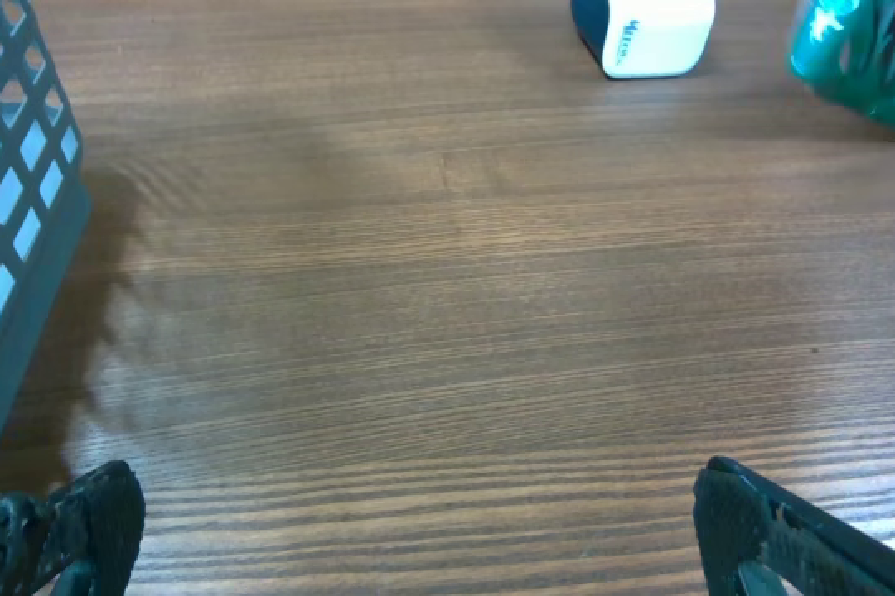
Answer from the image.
Prompt: How far are the fingers' ends from the green packet? [m] Round it. Leave out the unit.
Response: 0.44

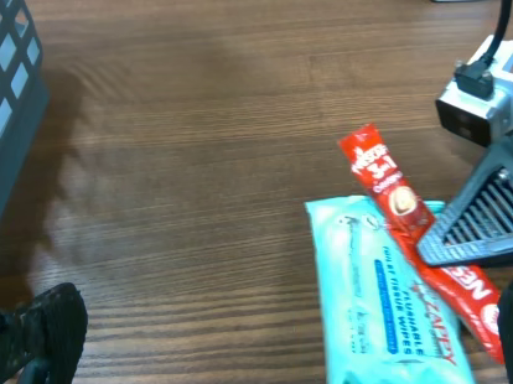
Prompt: How far are the fingers' ends from the red stick packet seen at column 461, row 284? [m] Round it. Leave out the unit.
Response: 0.15

